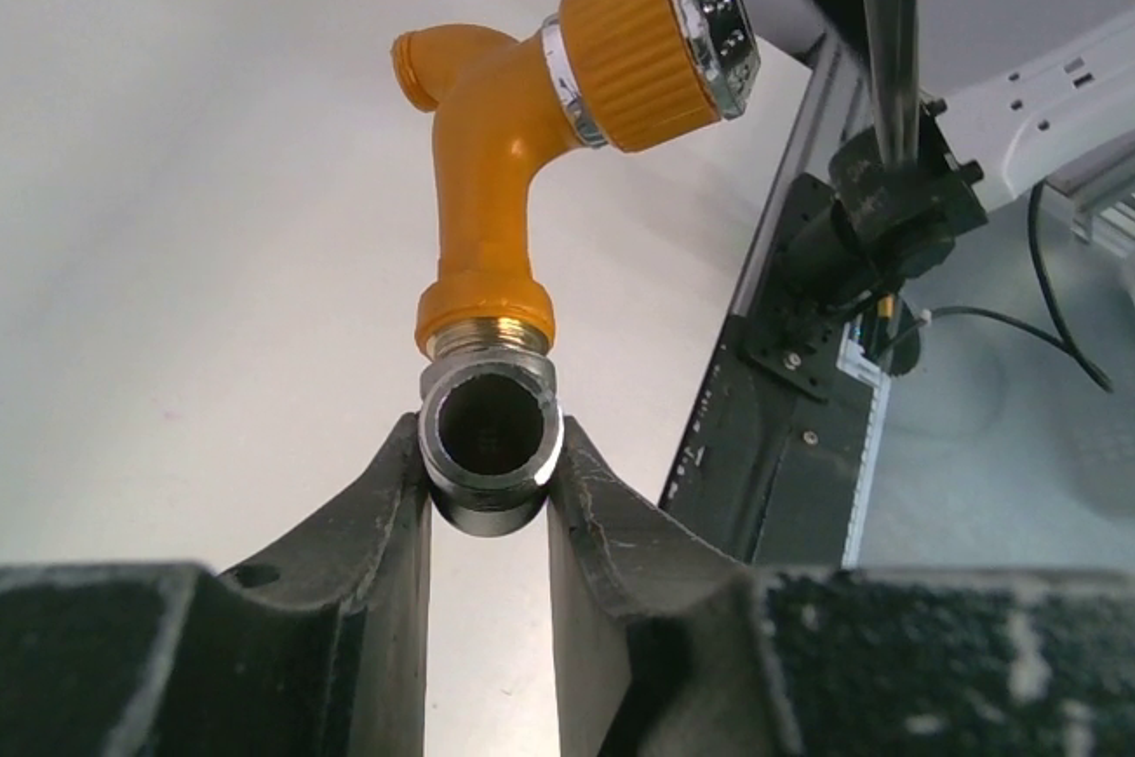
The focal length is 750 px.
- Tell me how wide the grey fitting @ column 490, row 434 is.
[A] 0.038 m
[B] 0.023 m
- B
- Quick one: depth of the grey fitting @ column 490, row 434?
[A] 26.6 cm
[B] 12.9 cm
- B
